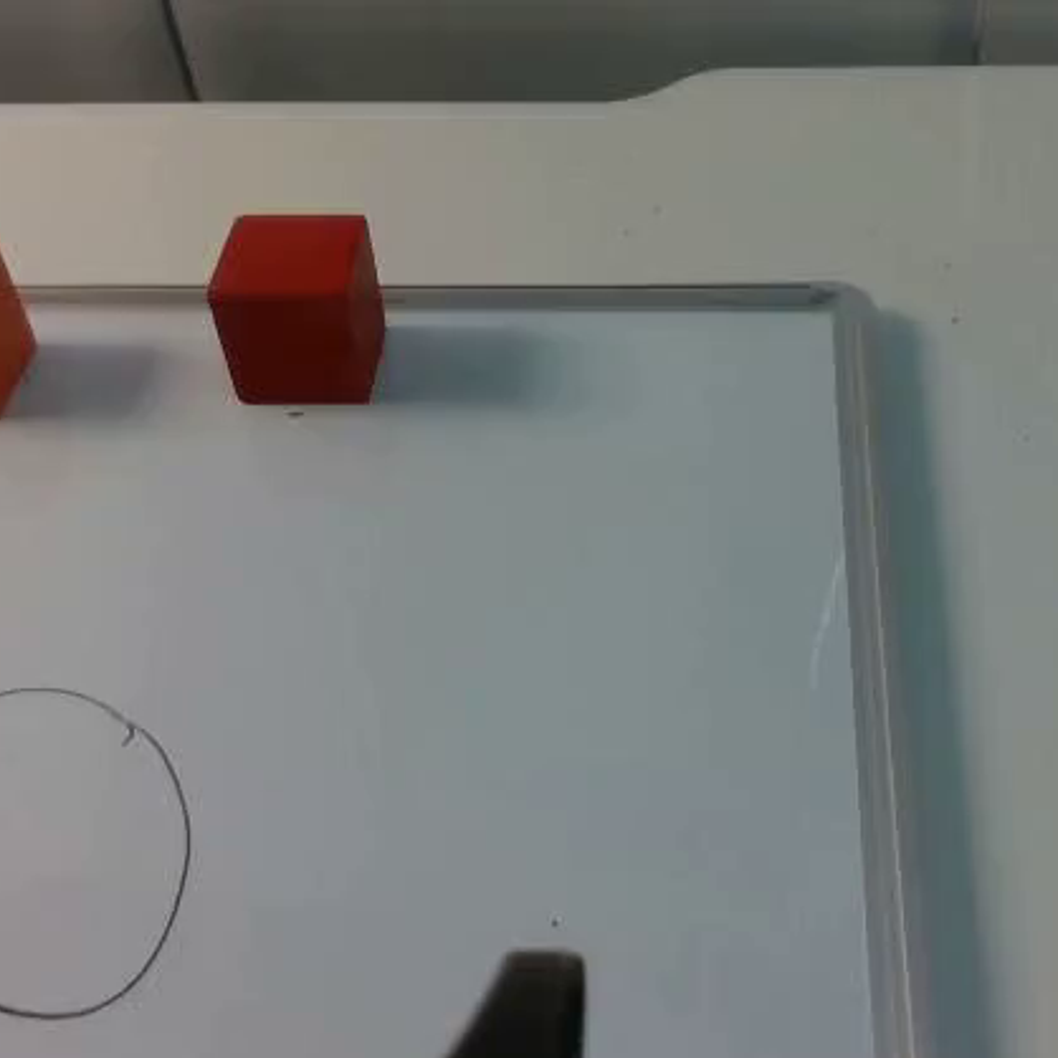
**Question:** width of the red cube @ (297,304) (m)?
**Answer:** 0.064 metres

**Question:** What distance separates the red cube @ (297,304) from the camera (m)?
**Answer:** 0.547 metres

